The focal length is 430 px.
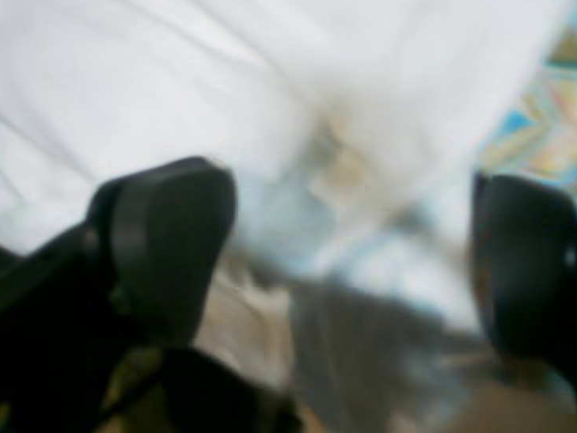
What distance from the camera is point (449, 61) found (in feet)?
0.464

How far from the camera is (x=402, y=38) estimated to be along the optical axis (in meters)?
0.146

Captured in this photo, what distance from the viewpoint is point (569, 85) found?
0.127m

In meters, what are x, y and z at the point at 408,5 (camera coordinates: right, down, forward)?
(0.041, -0.072, 0.143)

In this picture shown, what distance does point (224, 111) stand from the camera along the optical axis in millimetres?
145

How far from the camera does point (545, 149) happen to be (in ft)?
0.436

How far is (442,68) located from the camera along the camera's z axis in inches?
5.62

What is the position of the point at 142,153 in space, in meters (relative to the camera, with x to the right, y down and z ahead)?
(-0.048, -0.021, 0.150)

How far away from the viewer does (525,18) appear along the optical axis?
12.8 centimetres

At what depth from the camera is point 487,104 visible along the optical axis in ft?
0.454

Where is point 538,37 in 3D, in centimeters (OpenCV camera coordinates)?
(7.9, -5.6, 12.8)

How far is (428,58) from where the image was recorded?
144 millimetres
